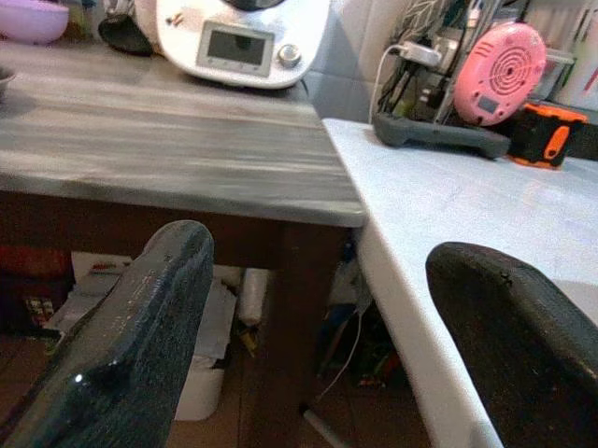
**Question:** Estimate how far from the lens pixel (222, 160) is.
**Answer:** about 36.6 centimeters

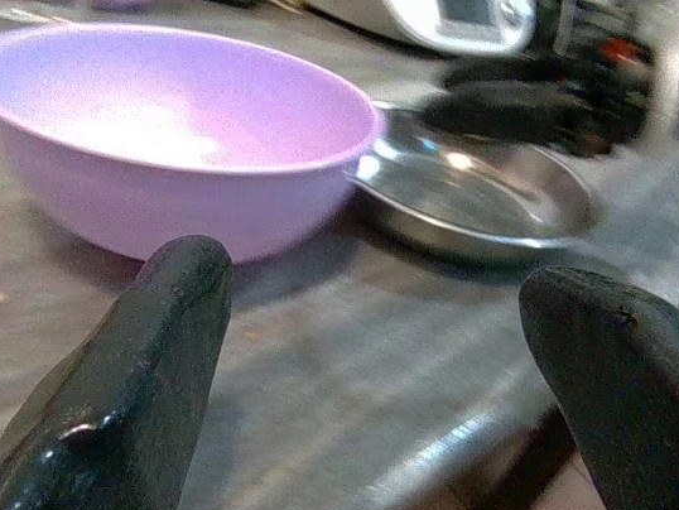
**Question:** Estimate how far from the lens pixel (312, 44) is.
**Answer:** about 55.2 centimeters

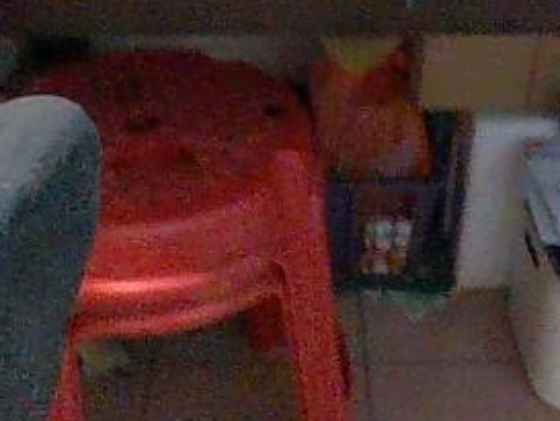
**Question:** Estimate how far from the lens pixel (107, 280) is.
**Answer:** about 65.0 centimeters

